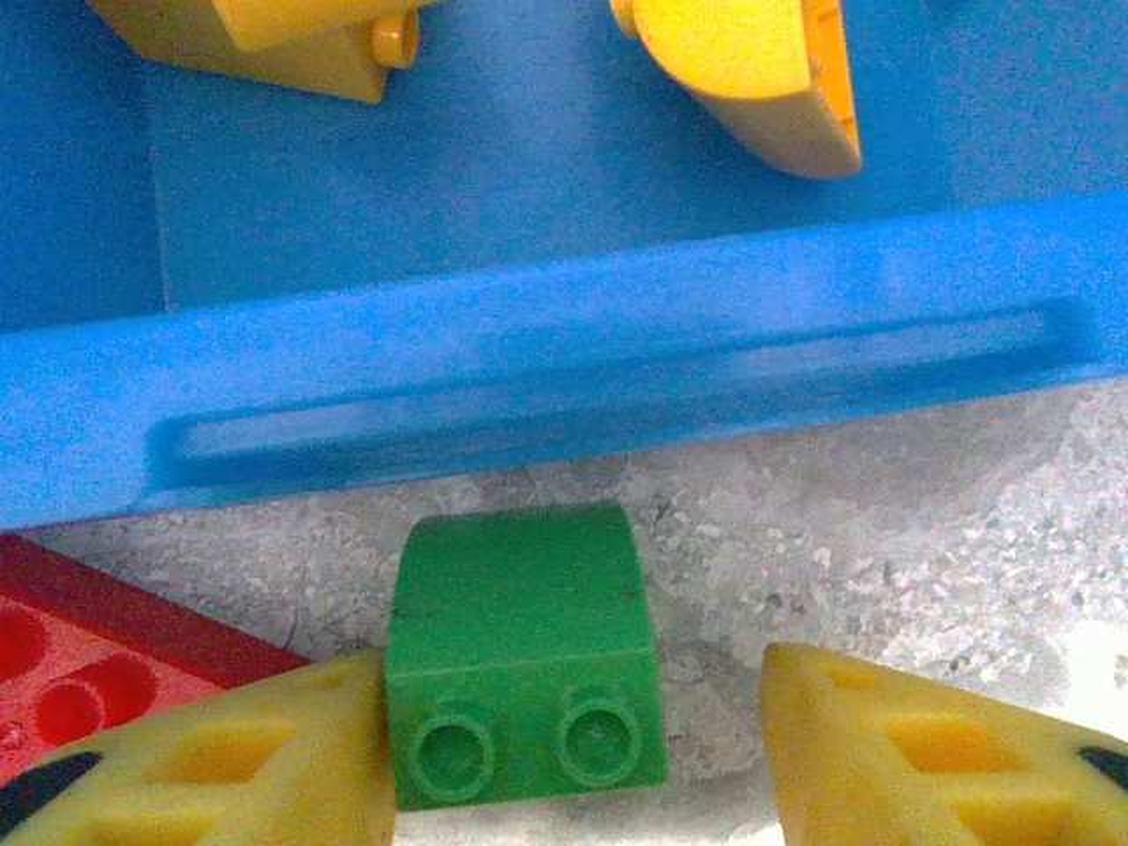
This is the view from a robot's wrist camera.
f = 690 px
Estimate how far from the lens the red lego located at (80, 660) is. Tell me briefly.
Answer:
The estimated depth of the red lego located at (80, 660) from the camera is 8.9 cm.
How wide is the green lego located at (520, 635), so I know how far to open the claw? Tell me briefly.
Answer:
Measured across, the green lego located at (520, 635) comes to 3.0 cm.
Estimate the camera's range to the blue tray. Tell me briefly.
Answer:
The range from the camera to the blue tray is 5.6 cm.
Tell me how far into the scene the green lego located at (520, 635) sits, measured from the camera. Tell me briefly.
Answer:
The camera sees the green lego located at (520, 635) at a depth of 7.9 cm.
